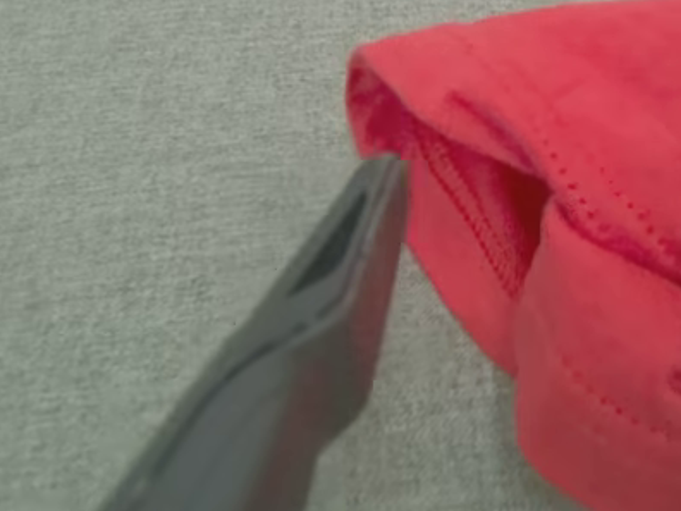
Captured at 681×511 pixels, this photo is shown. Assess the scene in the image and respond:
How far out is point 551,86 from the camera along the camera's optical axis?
0.122 meters

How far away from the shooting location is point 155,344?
0.544 ft

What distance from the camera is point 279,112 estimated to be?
0.661 ft

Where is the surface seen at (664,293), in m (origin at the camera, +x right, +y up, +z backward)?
(0.043, -0.006, -0.109)

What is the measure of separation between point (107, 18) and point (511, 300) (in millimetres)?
145

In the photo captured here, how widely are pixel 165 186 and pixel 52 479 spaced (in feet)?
0.205

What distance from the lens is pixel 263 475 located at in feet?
0.252

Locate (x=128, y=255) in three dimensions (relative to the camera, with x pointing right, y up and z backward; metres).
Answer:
(-0.040, 0.001, -0.180)

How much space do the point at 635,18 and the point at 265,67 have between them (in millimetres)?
109

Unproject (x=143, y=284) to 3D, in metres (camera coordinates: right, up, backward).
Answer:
(-0.036, -0.005, -0.175)

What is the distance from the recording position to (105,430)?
0.517 feet

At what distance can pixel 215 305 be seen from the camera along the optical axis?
6.68 inches

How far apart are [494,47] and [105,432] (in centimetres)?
9.1

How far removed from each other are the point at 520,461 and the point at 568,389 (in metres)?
0.034

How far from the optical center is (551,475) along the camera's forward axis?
0.118 metres

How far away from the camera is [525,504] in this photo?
0.453 feet

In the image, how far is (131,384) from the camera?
162 millimetres
